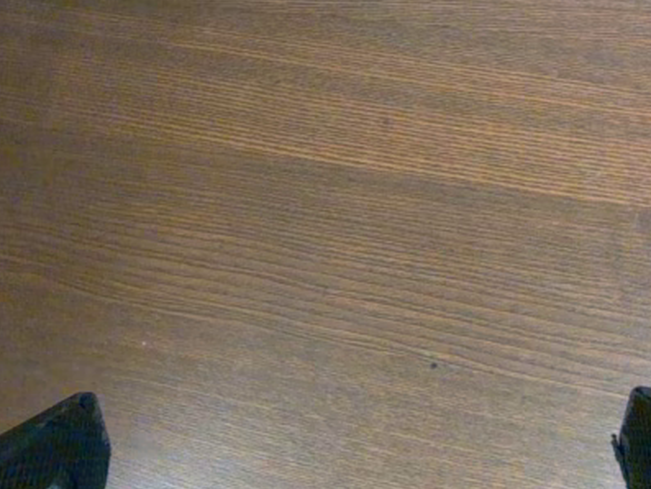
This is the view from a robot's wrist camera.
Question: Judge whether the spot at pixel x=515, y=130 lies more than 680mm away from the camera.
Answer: no

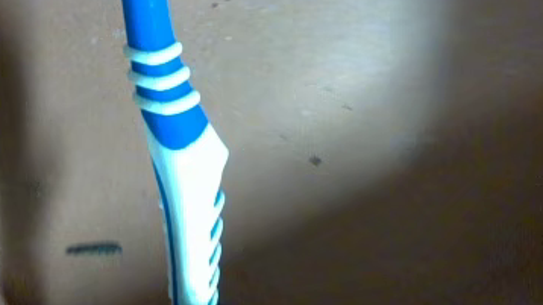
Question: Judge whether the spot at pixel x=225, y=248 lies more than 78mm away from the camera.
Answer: yes

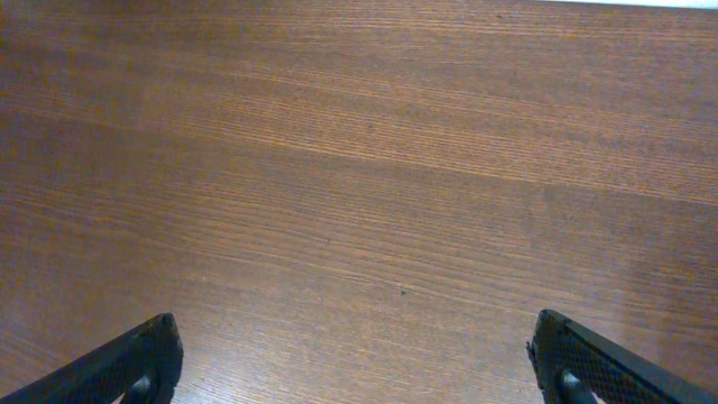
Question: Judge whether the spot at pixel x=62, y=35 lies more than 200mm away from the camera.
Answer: yes

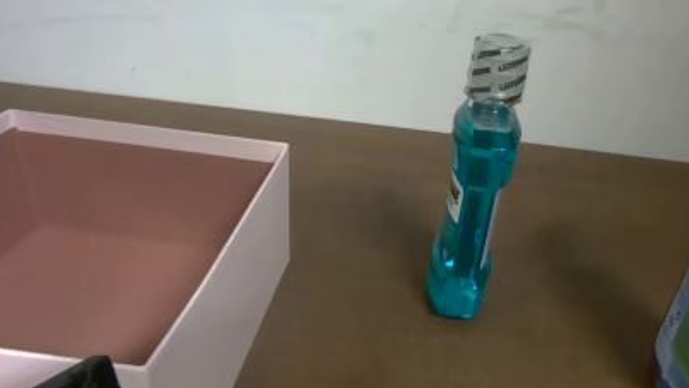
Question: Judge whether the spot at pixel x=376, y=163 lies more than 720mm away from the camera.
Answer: no

